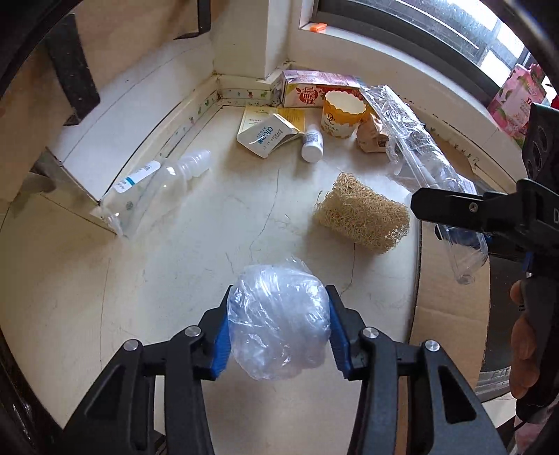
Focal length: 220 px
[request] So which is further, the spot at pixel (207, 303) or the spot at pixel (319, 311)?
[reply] spot at pixel (207, 303)
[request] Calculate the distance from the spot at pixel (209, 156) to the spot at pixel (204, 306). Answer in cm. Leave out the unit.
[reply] 16.0
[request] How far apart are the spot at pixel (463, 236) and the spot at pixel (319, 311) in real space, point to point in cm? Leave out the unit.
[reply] 10.1
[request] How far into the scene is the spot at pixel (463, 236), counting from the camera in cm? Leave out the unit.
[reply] 9.7
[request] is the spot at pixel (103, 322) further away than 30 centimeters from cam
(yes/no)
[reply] No
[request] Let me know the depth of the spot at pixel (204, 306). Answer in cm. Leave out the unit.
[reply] 17.9
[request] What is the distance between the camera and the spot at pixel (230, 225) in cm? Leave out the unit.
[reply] 21.0
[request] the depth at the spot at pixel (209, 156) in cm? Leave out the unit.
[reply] 22.4
